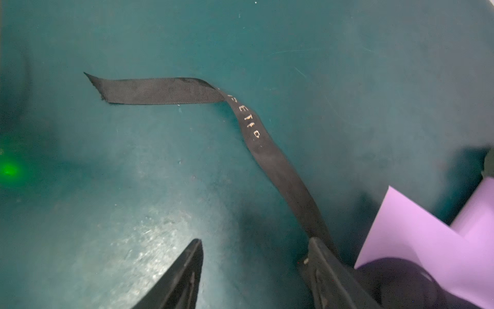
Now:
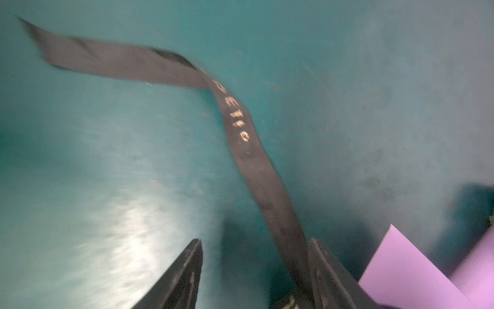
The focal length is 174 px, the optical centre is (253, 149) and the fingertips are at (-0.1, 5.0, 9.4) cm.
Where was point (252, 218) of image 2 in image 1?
[272, 196]
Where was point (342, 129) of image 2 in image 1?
[336, 116]
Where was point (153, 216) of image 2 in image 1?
[195, 204]
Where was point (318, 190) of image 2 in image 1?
[322, 168]
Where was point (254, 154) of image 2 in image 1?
[266, 147]
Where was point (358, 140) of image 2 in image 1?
[351, 123]
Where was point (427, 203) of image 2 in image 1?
[420, 167]
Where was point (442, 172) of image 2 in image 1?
[431, 141]
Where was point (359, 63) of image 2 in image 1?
[343, 61]
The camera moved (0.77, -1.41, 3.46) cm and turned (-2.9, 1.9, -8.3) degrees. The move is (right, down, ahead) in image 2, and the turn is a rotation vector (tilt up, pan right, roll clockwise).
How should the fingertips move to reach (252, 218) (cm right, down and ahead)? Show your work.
Match in image 1: (272, 196)
Lens distortion: small
With the camera's turn undone = (272, 196) rotated by (2.9, -1.9, 8.3) degrees = (260, 188)
Parallax in y = 188 - 218 = -30 px
Pixels from centre = 188 - 149 = 39 px
Depth = (focal length · move down - pixels from centre · move ahead) / parallax = (174 · (-1.41) - 39 · 3.46) / (-30) = (-245.34 - 134.94) / (-30) = -380.28 / (-30) = 12.7 cm
Right of the camera ≈ -0.1 cm
Down from the camera ≈ 4.7 cm
From the fingertips = (right, down, depth) - fingertips = (-0.1, 4.7, 12.7) - (-0.1, 5.0, 9.4) = (0.0, -0.3, 3.3) cm
Between the fingers? no
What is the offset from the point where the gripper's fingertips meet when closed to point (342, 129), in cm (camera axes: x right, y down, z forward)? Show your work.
Match in image 1: (336, 116)
Lens distortion: small, but non-square pixels can throw off triangulation
Estimated depth ≈ 17.1 cm
Right of the camera = (x - centre x) · depth / focal length = (342 - 253) · 17.1 / 174 = 8.7 cm
Down from the camera = (y - centre y) · depth / focal length = (129 - 149) · 17.1 / 174 = -2.0 cm
From the fingertips = (right, down, depth) - fingertips = (8.7, -2.0, 17.1) - (-0.1, 5.0, 9.4) = (8.8, -7.0, 7.7) cm
Between the fingers? no
